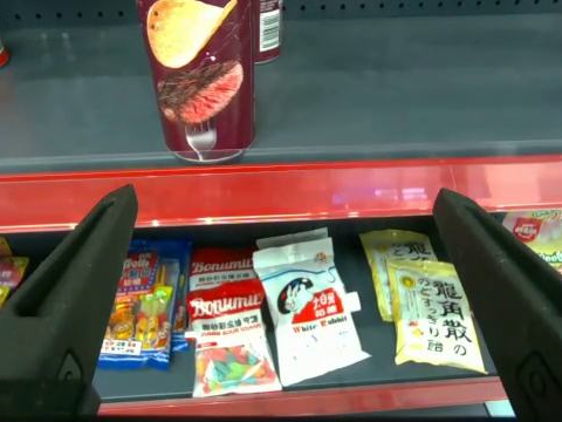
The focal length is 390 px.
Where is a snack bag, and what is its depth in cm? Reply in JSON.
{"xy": [295, 267], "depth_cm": 65.2}
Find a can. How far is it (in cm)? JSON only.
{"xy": [196, 31], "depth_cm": 20.2}
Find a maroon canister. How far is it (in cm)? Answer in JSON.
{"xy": [264, 25], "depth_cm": 36.0}
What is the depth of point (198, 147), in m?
0.251
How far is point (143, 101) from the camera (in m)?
0.330
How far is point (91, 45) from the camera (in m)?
0.428
